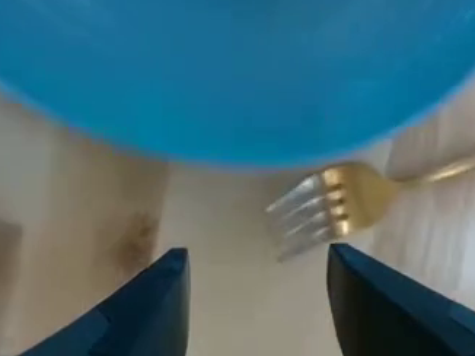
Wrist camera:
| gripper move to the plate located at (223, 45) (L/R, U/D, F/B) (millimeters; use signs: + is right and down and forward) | (-7, -45, +73) |
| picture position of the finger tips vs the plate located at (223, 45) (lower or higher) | lower |
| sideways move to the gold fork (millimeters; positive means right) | +39 |
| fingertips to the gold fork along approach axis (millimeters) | 74 |
